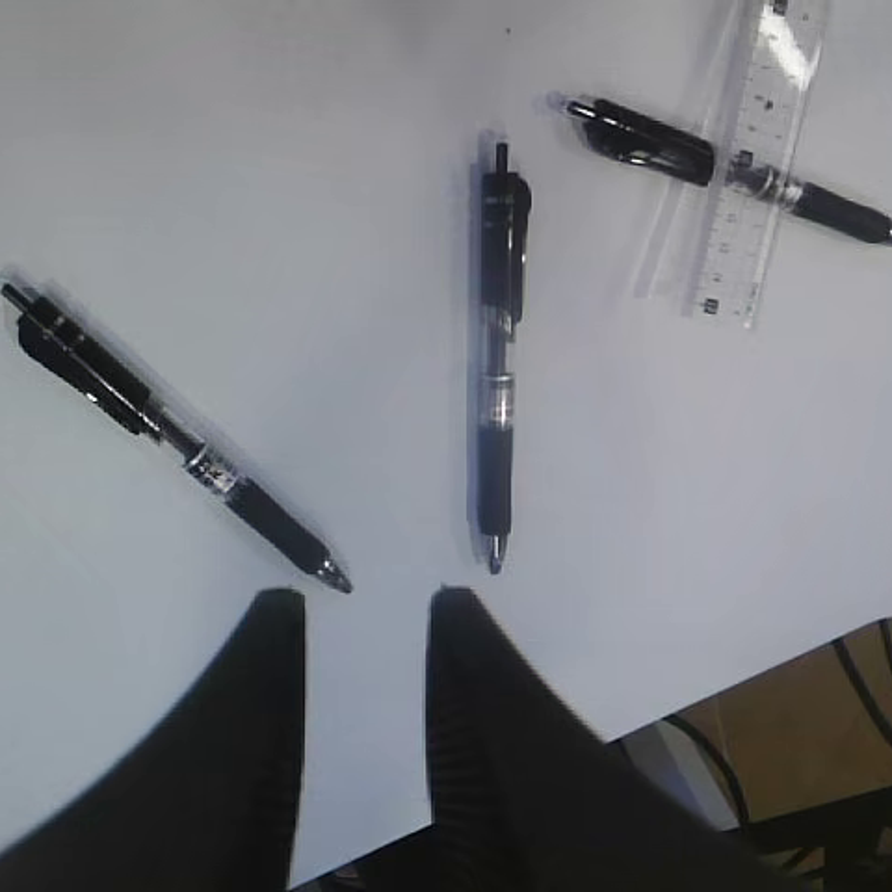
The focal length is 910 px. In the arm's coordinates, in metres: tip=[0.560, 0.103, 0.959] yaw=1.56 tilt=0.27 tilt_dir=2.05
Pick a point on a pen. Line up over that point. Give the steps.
Pen: at (56, 342)
Where the gripper would land: (225, 382)
Error right in the picture ≈ -0.050 m
Error up in the picture ≈ 0.015 m
Picture right, in the arm's axes = (cos(yaw), sin(yaw)) = (cos(1.56), sin(1.56)) = (0.011, 1.000)
Picture up, in the arm's axes = (-sin(yaw), cos(yaw)) = (-1.000, 0.011)
Move = error right × picture right + error up × picture up = -0.050 × (0.011, 1.000) + 0.015 × (-1.000, 0.011) = (-0.016, -0.050) m
Target = tip + move = (0.560, 0.103) + (-0.016, -0.050) = (0.544, 0.053) m
Length of the move = √((-0.016)² + (-0.050)²) = 0.052 m
Already lined up (within 0.02 m)? 0.052 ≥ 0.02, so no
